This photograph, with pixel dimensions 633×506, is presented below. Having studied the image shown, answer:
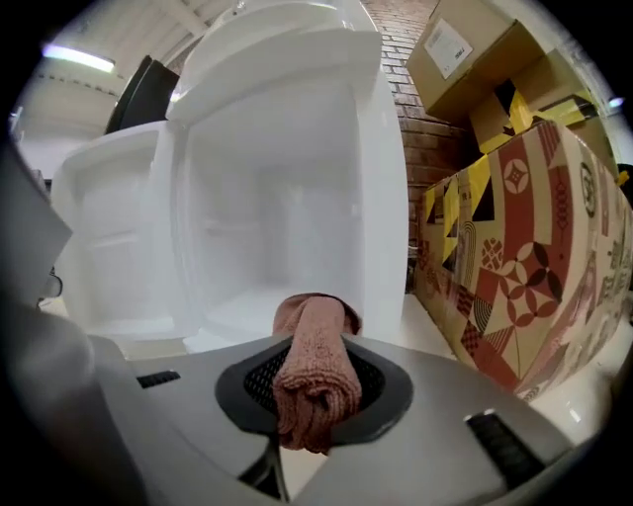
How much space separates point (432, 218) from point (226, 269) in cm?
45.6

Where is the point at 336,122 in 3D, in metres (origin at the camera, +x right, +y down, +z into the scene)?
(0.027, -0.186, 0.169)

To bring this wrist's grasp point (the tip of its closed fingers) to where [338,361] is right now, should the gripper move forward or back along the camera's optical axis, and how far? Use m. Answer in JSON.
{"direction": "back", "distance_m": 0.051}

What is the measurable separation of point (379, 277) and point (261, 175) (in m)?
0.316

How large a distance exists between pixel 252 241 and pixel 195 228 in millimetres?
133

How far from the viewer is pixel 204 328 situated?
0.619ft

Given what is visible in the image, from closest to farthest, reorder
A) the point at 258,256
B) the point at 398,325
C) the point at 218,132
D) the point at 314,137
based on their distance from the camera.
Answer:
the point at 398,325
the point at 218,132
the point at 314,137
the point at 258,256

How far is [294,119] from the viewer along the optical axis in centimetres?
16.5

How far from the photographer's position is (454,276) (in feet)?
0.692

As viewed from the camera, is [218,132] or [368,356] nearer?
[368,356]

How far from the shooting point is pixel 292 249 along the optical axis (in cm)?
31.4

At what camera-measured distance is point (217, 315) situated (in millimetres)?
202

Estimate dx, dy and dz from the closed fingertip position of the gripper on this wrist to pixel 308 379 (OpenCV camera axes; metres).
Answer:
(0.003, -0.006, -0.060)

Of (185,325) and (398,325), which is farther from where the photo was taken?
(185,325)

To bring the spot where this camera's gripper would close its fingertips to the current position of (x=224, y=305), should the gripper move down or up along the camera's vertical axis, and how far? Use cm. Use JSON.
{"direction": "down", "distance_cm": 3.8}

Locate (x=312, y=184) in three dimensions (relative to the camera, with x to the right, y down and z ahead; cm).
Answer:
(-1.1, -14.0, 28.4)

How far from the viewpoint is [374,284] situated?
0.414 ft

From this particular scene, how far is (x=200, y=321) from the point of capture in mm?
186

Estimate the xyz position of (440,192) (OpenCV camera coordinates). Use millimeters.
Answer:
(259, -130, 248)

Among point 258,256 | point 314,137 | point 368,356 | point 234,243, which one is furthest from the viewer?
point 258,256

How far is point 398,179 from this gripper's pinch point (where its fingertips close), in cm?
13.6

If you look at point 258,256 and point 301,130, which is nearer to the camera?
point 301,130

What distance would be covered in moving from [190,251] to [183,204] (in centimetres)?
6.8

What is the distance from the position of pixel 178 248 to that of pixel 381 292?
0.841 ft

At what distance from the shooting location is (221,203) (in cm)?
22.2

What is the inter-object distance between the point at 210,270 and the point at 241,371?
0.214 m

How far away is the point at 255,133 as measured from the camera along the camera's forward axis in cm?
18.7
